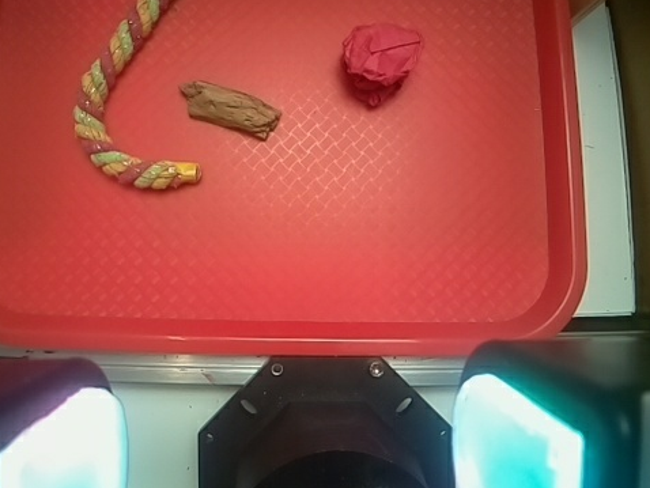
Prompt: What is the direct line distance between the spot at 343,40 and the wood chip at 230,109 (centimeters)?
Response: I get 9.0 cm.

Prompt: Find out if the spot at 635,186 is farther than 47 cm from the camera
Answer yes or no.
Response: no

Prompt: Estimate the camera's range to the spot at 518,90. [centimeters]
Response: 30.3 cm or so.

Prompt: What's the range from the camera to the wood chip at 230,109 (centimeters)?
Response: The camera is 27.0 cm from the wood chip at 230,109.

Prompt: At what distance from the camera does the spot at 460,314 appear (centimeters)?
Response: The depth is 29.2 cm.

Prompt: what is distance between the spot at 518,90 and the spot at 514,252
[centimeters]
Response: Around 10.8 cm.

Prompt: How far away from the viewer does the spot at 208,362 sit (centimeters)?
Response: About 28.6 cm from the camera.

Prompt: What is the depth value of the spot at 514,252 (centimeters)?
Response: 29.8 cm.

